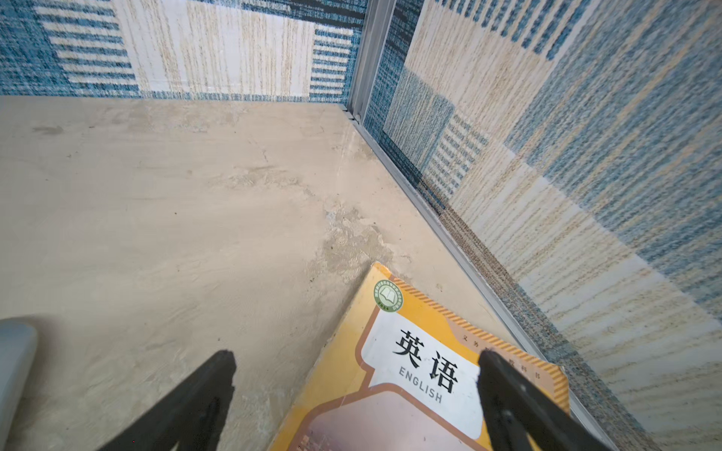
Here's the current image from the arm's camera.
**From the camera's point of view, is the spot at pixel (114, 256) or the spot at pixel (64, 406) farther away? Reply in plain English.**
I'd go with the spot at pixel (114, 256).

**How much distance separates the camera from the spot at pixel (644, 333)? Give it in cm. Reply in plain English.**
22.8 cm from the camera.

**Please estimate how far the spot at pixel (644, 333) lies from the spot at pixel (114, 256). Give it in cm. Reply in plain English.**
About 46.2 cm, straight-line.

**What's the depth to the spot at pixel (267, 262)? Give it in cm. Reply in plain English.**
The camera is 23.8 cm from the spot at pixel (267, 262).

**What distance separates the spot at pixel (58, 236) from the spot at pixel (64, 406)? Give it in cm. Reply in plain English.**
Looks like 12.8 cm.

**Estimate the distance from the camera to the spot at pixel (166, 331). Give it in cm. Reply in plain English.**
Maybe 18.3 cm.

**What is the Euclidean distance between the spot at pixel (267, 262) and the spot at pixel (583, 181)? Give it in cm. Reply in plain English.**
Approximately 31.3 cm.

**From where the camera stands, is the spot at pixel (58, 236) or the spot at pixel (583, 181) closer? Reply in plain English.**
The spot at pixel (58, 236), it seems.

